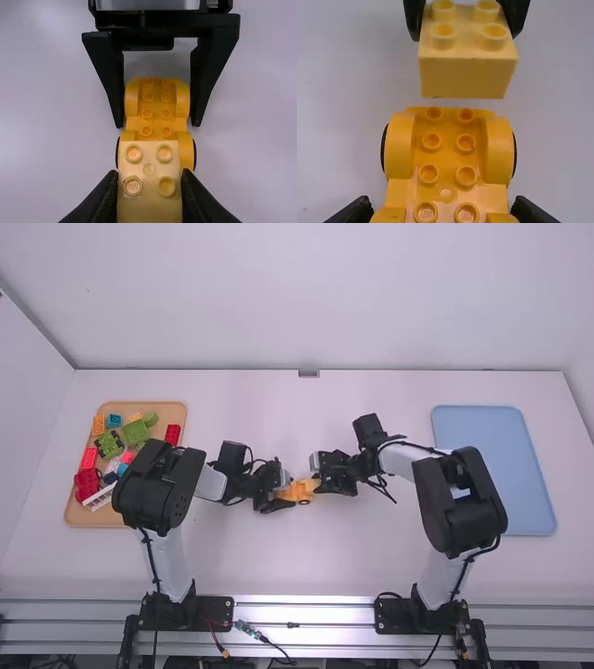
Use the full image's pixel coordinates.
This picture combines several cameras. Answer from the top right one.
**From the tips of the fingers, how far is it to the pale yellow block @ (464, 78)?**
58 mm

